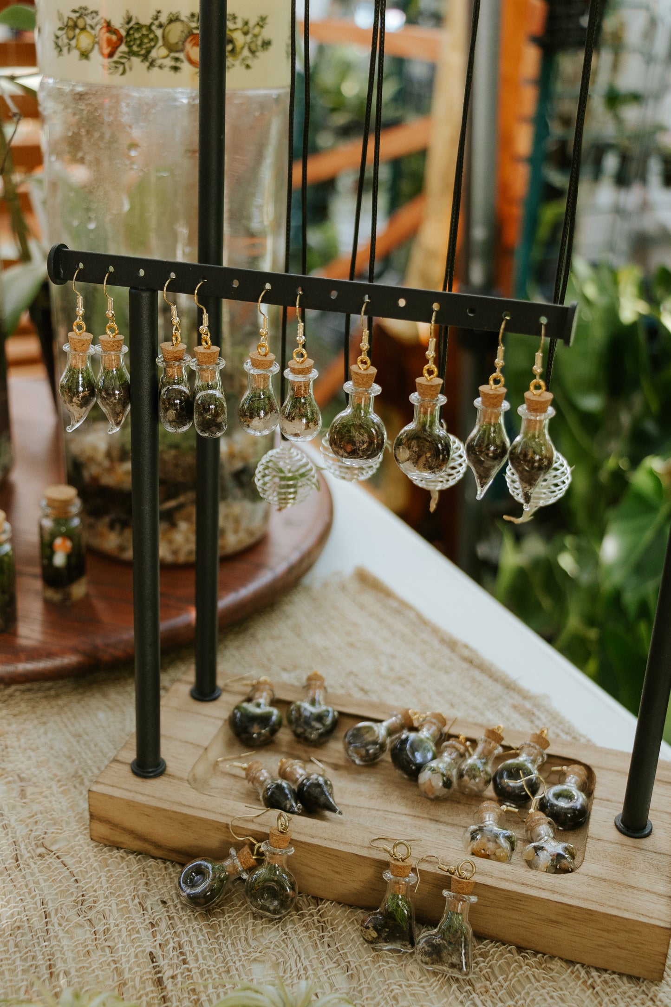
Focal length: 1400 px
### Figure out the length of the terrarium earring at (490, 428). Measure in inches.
~2.0 inches

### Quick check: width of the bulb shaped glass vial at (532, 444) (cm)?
~1.1 centimetres

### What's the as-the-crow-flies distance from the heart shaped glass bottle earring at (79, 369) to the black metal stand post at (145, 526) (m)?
~0.052 metres

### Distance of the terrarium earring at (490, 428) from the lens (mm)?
~376 millimetres

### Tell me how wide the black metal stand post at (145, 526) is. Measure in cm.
~0.7 centimetres

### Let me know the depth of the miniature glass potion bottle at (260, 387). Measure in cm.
~39.0 centimetres

